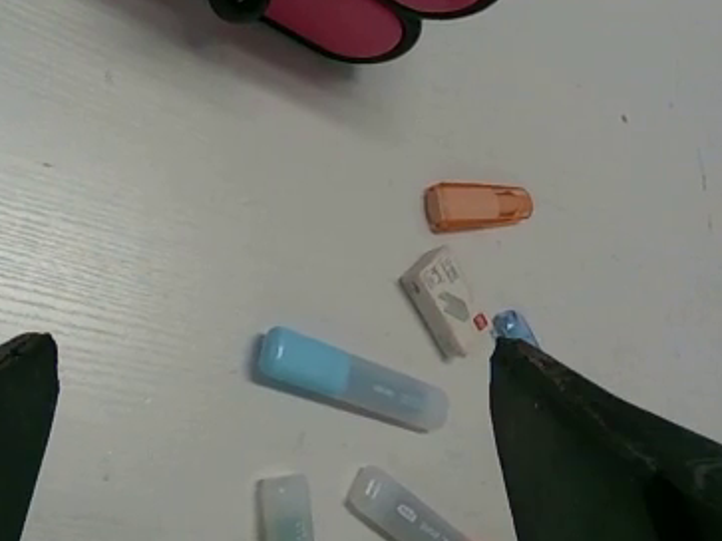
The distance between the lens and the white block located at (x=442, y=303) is 431mm.
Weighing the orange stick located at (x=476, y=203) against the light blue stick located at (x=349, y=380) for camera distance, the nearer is the light blue stick.
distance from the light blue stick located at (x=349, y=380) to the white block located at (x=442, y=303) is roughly 79mm
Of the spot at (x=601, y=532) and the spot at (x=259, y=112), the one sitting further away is the spot at (x=259, y=112).
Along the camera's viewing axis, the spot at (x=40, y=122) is 320mm out.
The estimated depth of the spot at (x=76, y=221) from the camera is 324mm.
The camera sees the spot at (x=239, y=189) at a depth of 378mm.
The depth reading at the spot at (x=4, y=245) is 303mm.
